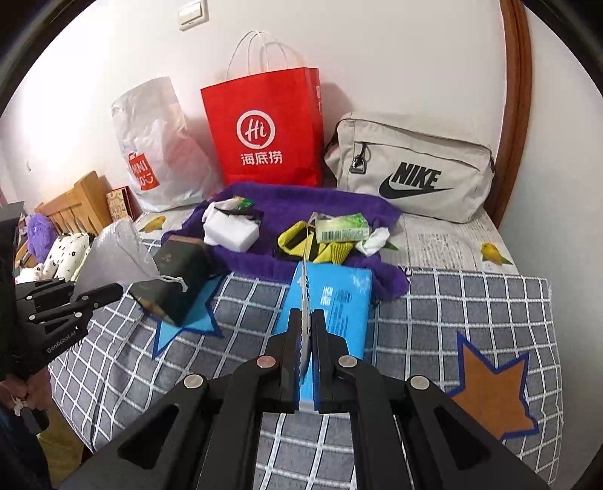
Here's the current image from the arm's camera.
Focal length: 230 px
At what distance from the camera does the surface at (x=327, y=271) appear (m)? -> 0.258 metres
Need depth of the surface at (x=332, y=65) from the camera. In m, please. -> 0.389 metres
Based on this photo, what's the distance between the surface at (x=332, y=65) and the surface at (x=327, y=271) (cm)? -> 46.7 centimetres
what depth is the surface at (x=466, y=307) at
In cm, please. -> 25.7 centimetres
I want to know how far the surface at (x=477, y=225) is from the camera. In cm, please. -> 39.3 centimetres
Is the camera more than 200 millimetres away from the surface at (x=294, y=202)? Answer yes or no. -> yes
